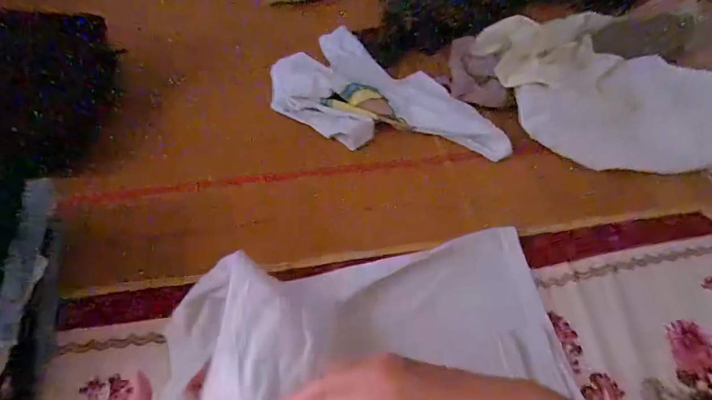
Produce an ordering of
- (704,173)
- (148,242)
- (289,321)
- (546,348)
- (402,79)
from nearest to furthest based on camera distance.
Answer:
(289,321) < (546,348) < (148,242) < (704,173) < (402,79)

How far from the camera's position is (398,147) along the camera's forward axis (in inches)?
25.29

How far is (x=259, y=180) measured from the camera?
611 millimetres

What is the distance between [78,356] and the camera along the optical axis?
0.420 meters

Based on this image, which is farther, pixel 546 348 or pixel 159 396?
pixel 546 348

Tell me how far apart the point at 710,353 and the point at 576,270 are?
0.520ft

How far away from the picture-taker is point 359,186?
0.633 meters

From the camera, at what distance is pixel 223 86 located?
2.277ft

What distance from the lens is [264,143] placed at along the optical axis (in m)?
0.642

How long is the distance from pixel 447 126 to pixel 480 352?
366 mm

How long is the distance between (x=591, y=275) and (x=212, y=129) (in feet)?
1.820

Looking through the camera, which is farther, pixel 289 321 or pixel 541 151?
pixel 541 151

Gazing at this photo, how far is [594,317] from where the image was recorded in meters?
0.489

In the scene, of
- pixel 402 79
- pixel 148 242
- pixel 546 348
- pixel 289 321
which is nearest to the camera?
pixel 289 321

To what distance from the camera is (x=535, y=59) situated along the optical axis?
2.179 feet

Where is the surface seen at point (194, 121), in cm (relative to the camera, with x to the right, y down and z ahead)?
(-24.4, -11.9, 63.2)

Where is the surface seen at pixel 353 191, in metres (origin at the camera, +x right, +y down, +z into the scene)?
(-0.004, -0.012, 0.630)

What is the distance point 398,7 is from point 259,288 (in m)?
0.600

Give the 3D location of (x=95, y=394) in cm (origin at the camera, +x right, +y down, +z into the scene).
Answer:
(-25.4, 18.9, 40.9)

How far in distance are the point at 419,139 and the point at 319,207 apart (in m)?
0.187

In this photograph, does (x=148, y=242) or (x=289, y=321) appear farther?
(x=148, y=242)

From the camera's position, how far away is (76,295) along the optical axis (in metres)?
0.437

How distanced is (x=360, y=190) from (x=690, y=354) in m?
0.444
